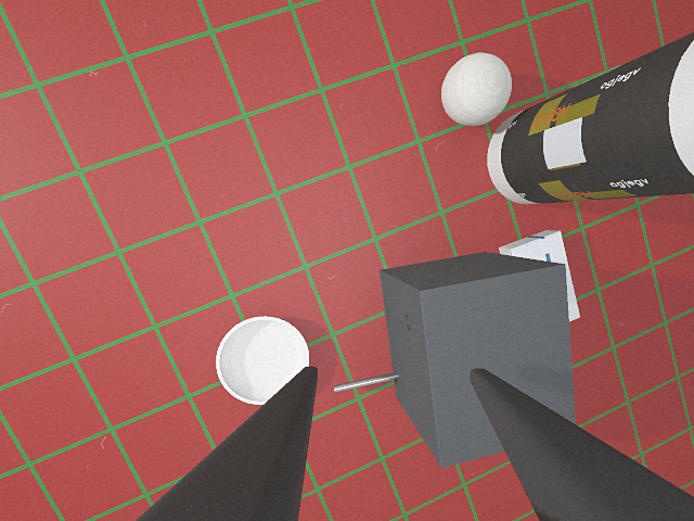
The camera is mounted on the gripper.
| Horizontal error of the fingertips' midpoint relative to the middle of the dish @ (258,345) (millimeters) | 57mm |
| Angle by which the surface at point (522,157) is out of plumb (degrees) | 0° |
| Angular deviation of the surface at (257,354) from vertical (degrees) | 90° |
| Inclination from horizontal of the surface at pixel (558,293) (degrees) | 0° |
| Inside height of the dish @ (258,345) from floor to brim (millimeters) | 7mm |
